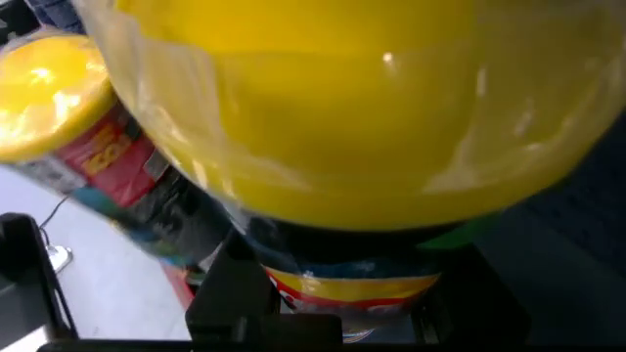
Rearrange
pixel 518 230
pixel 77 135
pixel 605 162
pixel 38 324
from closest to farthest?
1. pixel 77 135
2. pixel 605 162
3. pixel 518 230
4. pixel 38 324

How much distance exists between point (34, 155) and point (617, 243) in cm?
37.6

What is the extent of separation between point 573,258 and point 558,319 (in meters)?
0.06

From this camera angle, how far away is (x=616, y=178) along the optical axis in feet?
0.75

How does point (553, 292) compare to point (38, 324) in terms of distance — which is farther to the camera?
point (38, 324)

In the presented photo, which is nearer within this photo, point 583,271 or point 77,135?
point 77,135

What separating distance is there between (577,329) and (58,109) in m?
0.36

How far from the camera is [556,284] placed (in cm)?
26.8

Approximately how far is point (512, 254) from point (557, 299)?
0.147 ft

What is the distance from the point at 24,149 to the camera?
0.11m

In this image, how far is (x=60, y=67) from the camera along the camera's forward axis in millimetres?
123

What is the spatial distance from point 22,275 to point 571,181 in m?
0.65

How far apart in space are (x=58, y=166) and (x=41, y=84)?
31mm

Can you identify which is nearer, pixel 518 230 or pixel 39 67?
pixel 39 67

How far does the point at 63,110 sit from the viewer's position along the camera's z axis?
4.43 inches

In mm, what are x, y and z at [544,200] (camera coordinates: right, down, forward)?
(213, 21, 287)

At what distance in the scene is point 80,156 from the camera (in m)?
0.12

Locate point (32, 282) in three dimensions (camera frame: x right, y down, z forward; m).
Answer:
(-0.373, 0.141, 0.443)

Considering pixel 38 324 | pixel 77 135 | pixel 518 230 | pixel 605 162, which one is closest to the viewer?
pixel 77 135

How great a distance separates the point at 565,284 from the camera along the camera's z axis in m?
0.27

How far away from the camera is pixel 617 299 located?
0.26m

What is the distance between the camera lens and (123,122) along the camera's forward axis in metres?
0.13

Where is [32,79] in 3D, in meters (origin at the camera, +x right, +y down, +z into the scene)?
(-0.101, -0.037, 0.120)
